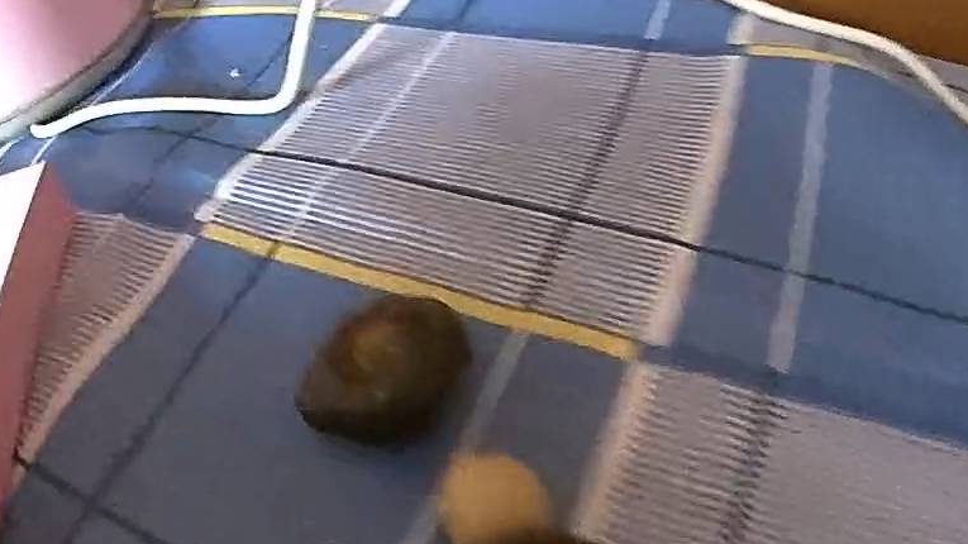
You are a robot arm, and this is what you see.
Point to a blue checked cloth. column 899, row 258
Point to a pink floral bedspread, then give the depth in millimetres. This image doesn't seem to have a pink floral bedspread in it.
